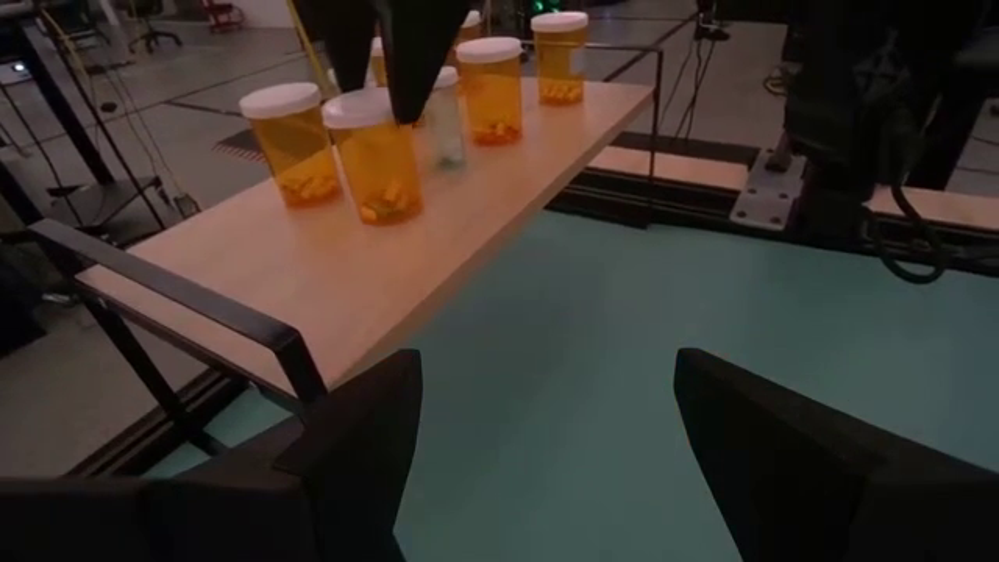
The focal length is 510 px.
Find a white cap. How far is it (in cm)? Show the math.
Location: (283, 100)
Edge pixels: (240, 110), (319, 91)
Apparent size = sqrt((319 - 240)^2 + (110 - 91)^2) = 81 px
Physical size ≈ 4.6 cm
Depth = focal length * physical size / apparent size = 510 * 4.6 / 81 = 29.0 cm
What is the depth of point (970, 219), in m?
0.466
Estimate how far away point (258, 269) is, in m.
0.266
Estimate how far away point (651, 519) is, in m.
0.289
